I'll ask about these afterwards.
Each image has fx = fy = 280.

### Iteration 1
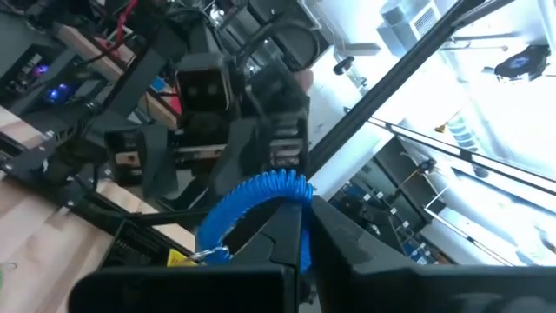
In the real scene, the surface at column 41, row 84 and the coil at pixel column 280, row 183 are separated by 225.1 cm, point to point.
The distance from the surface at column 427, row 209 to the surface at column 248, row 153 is 491.8 cm.
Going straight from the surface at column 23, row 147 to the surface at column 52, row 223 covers 17.4 cm.
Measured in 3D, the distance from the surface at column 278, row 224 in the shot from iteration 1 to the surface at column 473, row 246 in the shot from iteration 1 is 506.6 cm.

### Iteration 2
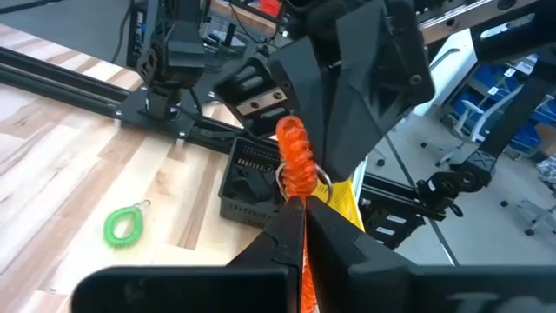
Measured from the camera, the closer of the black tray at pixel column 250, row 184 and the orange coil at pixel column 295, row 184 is the orange coil.
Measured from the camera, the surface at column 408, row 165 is 287.1 cm away.
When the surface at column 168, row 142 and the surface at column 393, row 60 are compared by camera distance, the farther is the surface at column 168, row 142.
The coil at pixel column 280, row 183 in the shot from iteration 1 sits 10.3 cm from the camera.

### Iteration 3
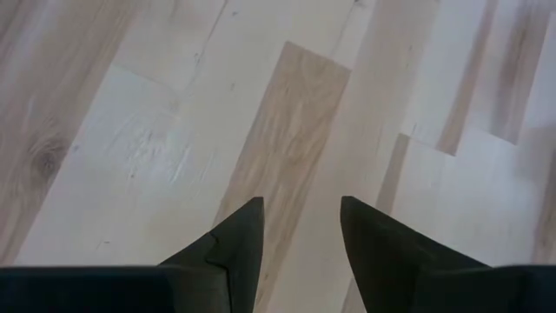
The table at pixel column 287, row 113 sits 17.3 cm from the camera.
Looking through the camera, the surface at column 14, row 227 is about 14.4 cm away.
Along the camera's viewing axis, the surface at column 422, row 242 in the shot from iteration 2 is 203.7 cm out.
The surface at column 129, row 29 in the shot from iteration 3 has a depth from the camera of 16.2 cm.
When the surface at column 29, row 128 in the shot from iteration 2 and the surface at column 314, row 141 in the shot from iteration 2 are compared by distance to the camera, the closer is the surface at column 314, row 141 in the shot from iteration 2.
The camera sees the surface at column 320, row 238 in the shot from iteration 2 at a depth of 7.9 cm.
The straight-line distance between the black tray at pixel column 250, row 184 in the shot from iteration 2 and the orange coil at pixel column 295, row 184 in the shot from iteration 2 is 33.3 cm.
